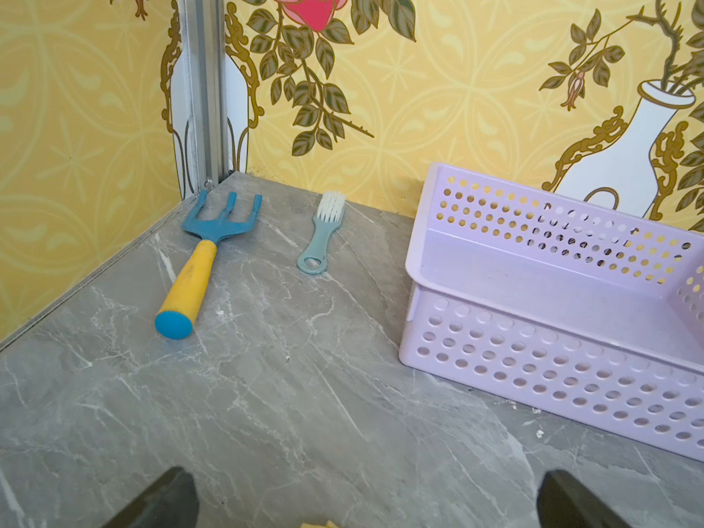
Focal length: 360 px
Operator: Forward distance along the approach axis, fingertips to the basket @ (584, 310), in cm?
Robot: approximately 28.2cm
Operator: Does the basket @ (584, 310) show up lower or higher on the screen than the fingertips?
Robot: higher
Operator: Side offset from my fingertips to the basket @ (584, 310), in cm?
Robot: right: 24.5cm
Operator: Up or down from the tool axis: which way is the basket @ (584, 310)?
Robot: down
